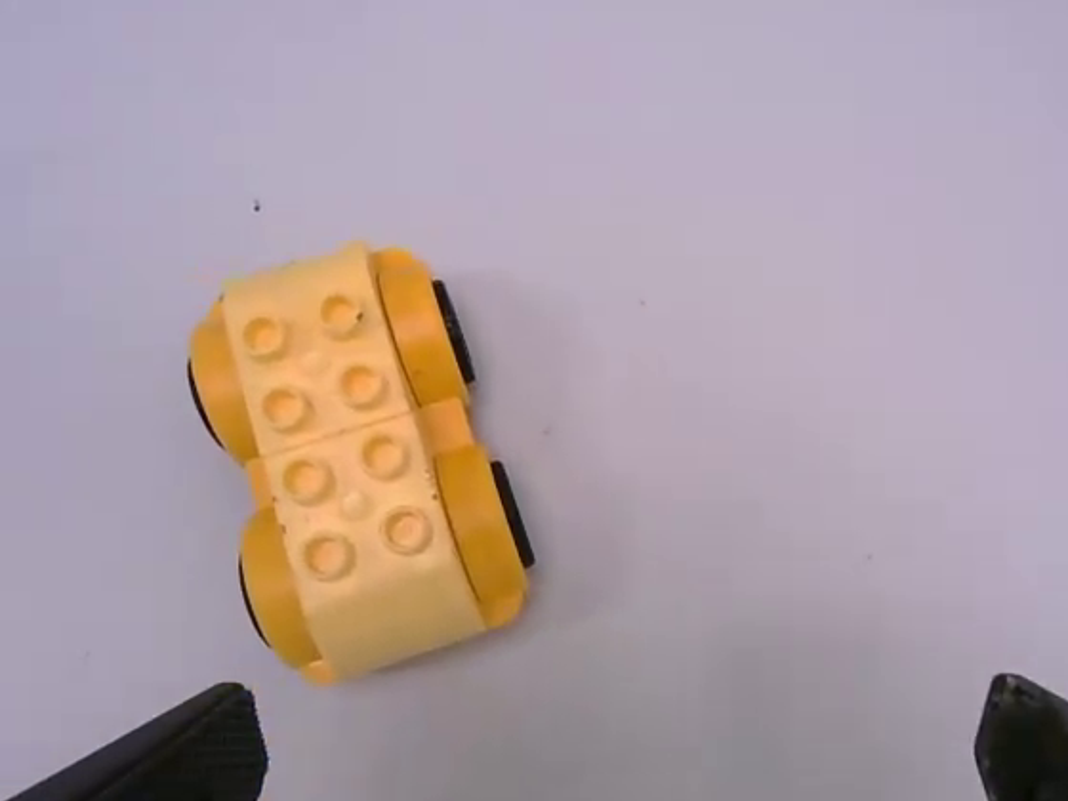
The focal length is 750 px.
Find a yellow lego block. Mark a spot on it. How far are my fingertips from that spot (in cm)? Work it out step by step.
Where the fingertips would meet: at (618, 721), depth ≈ 9.5 cm
Yellow lego block: at (384, 542), depth ≈ 14.7 cm
Forward = object depth − fingertip depth = 14.7 − 9.5 = 5.2 cm
Right of the fingertips ≈ -4.5 cm
Down from the fingertips ≈ -1.6 cm
Distance = √(forward² + right² + down²) = √(5.2² + (-4.5)² + (-1.6)²) = 7.1 cm
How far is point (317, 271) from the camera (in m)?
0.16
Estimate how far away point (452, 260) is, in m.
0.20
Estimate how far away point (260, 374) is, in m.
0.15
